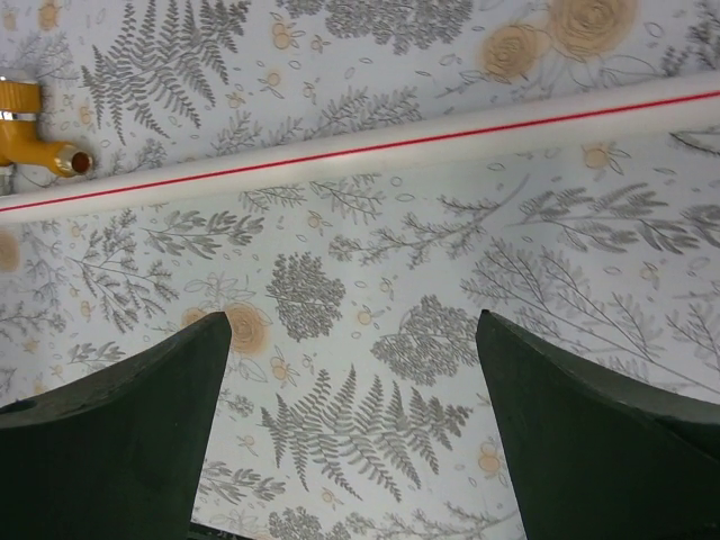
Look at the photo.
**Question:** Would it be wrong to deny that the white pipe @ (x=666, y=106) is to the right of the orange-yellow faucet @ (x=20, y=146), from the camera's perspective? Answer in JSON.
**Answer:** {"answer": "yes"}

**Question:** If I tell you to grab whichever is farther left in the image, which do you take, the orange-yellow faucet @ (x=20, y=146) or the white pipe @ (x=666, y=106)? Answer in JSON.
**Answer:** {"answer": "the orange-yellow faucet"}

